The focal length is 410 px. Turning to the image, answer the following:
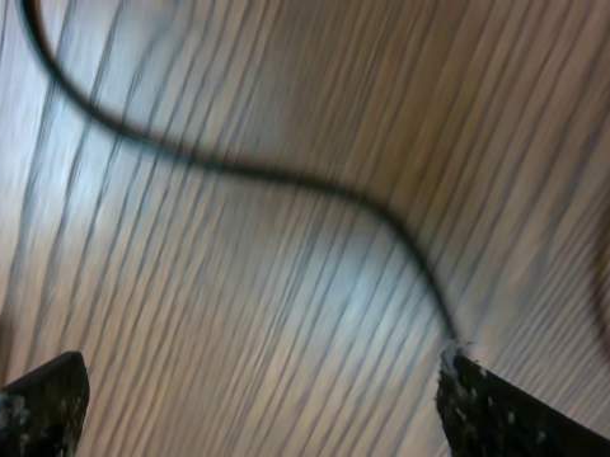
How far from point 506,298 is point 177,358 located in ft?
0.44

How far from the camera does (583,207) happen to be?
15.0 centimetres

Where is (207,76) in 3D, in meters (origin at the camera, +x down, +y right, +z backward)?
(-0.053, -0.034, -0.142)

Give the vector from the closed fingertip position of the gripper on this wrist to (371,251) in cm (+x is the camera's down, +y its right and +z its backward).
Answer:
(-2.5, 3.5, -6.3)

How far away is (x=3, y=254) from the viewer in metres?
0.16

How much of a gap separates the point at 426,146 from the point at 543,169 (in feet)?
0.13

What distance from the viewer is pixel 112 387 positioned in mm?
179

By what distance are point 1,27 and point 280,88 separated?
104mm

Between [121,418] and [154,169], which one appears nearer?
[154,169]

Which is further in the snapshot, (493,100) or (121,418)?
(121,418)

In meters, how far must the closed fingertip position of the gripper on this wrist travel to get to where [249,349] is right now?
0.08

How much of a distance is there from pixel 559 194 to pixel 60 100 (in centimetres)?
18.2

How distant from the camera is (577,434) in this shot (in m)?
0.07

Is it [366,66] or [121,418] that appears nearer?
[366,66]

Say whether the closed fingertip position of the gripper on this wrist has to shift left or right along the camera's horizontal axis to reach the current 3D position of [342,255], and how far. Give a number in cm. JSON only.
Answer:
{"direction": "right", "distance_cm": 2.4}

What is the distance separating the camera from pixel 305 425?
0.592 feet

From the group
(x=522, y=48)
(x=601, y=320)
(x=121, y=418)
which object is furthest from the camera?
(x=121, y=418)

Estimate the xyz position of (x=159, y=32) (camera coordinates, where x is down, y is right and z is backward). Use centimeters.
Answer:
(-6.8, -5.0, -13.9)

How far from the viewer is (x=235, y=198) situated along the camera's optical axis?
15.4 cm

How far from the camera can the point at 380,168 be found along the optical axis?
0.489ft

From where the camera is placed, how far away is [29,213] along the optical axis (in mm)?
158

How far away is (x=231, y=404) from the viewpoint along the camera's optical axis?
179 mm

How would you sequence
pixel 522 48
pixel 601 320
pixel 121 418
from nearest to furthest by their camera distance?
pixel 522 48, pixel 601 320, pixel 121 418

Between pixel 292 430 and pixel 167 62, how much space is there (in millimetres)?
159

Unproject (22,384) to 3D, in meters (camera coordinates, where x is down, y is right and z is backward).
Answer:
(0.028, -0.051, -0.069)

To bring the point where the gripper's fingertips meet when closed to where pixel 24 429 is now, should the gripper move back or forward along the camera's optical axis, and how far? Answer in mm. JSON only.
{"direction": "back", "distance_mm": 26}

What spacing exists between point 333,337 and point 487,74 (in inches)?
4.29
